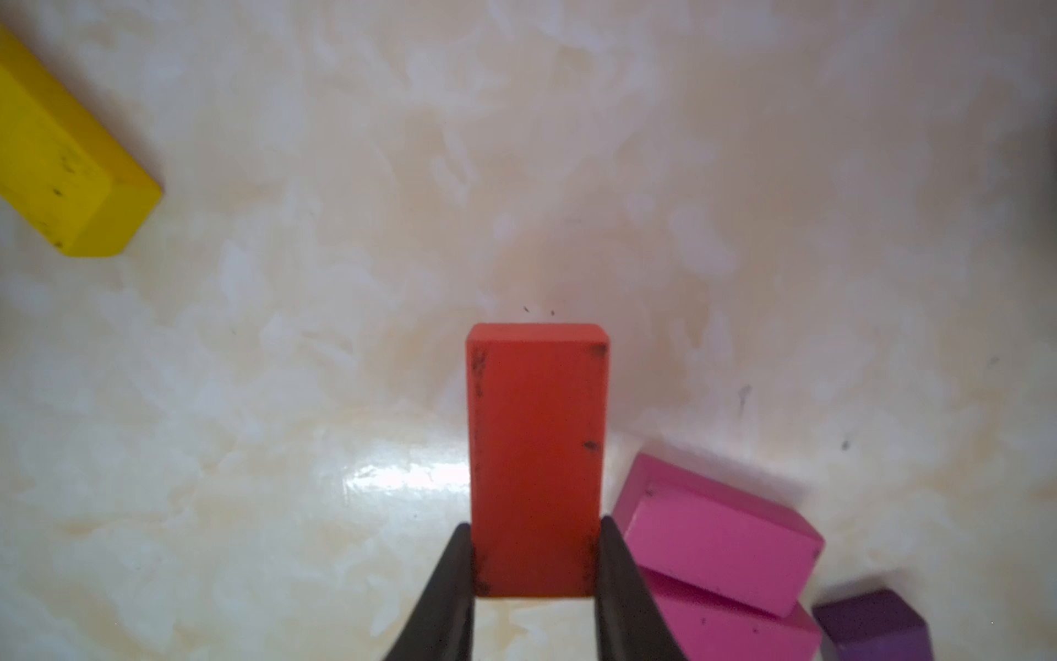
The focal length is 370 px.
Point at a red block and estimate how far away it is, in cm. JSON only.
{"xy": [537, 368], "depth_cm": 7.5}
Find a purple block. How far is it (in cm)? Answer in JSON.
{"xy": [875, 629], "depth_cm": 12.3}
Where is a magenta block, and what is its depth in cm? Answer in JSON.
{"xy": [706, 533], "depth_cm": 11.7}
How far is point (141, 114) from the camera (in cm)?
11.5
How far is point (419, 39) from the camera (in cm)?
10.9
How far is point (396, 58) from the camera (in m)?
0.110
